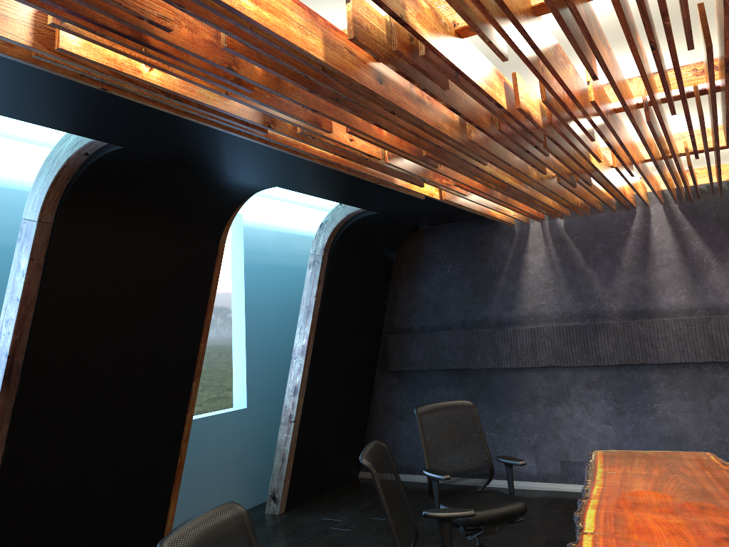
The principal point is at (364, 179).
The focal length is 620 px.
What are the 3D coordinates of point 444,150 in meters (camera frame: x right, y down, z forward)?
(0.52, -0.19, 4.02)

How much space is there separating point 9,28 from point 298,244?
6.48m

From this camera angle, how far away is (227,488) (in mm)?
6623

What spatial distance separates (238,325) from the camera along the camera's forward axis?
24.1 ft

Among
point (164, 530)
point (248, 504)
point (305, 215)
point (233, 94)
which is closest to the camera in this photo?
point (233, 94)

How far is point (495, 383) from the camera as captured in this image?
287 inches

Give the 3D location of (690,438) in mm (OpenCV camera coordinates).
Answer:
(3260, 2582, 6237)

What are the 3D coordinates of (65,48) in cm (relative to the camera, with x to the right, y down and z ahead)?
(-110, -49, 230)

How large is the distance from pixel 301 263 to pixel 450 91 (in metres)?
5.67

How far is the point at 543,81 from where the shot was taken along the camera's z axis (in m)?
2.92

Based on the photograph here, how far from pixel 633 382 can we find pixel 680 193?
6.85 feet

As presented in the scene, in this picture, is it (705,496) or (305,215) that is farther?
(305,215)

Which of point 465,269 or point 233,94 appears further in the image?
point 465,269

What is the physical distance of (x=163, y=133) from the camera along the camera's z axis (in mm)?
3670

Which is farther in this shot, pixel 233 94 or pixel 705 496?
pixel 705 496

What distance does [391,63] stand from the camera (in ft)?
8.54

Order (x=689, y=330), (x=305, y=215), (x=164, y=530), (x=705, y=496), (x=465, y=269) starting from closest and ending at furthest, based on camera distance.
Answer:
(x=705, y=496) → (x=164, y=530) → (x=689, y=330) → (x=465, y=269) → (x=305, y=215)

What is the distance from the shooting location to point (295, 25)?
7.87ft

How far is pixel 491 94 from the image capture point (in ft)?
10.1

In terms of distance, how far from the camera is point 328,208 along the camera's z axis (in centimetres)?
902

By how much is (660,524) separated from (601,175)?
2.66m

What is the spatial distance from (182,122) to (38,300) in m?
1.64

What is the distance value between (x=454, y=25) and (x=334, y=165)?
1710mm
